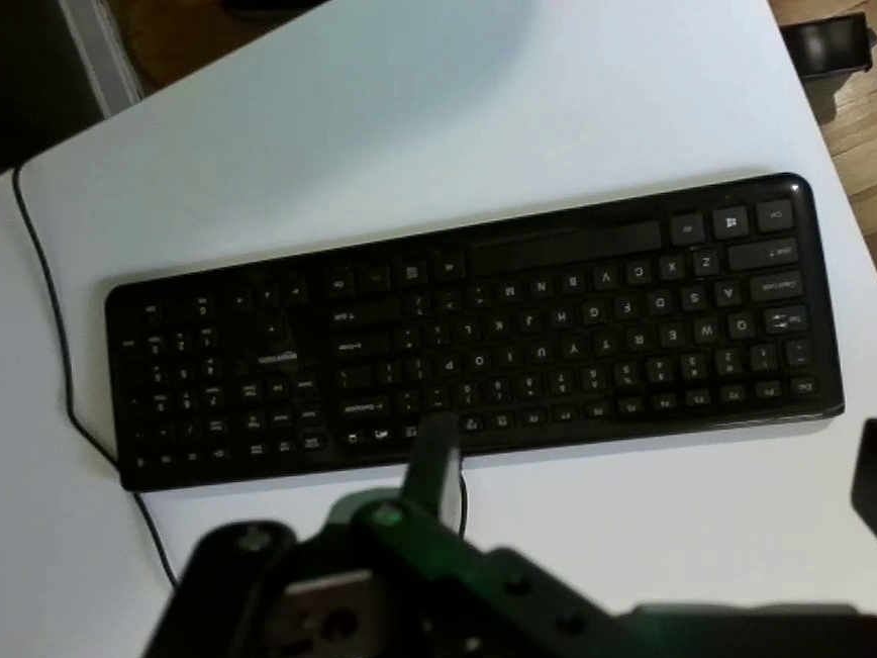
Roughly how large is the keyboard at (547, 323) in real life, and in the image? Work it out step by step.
Physical size ≈ 44.6 cm
Endpoints: (110, 371), (827, 293)
Size in pixels = √((827 - 110)² + (371 - 293)²) = 721 px
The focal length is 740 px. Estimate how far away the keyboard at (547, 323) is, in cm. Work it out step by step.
Depth = focal length × physical size / size in pixels = 740 × 44.6 / 721 = 45.8 cm
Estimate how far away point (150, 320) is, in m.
0.48
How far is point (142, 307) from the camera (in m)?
0.48
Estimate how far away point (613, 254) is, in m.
0.42
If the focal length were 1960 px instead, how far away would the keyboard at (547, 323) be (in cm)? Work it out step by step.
Depth = focal length × physical size / size in pixels = 1960 × 44.6 / 721 = 121.2 cm
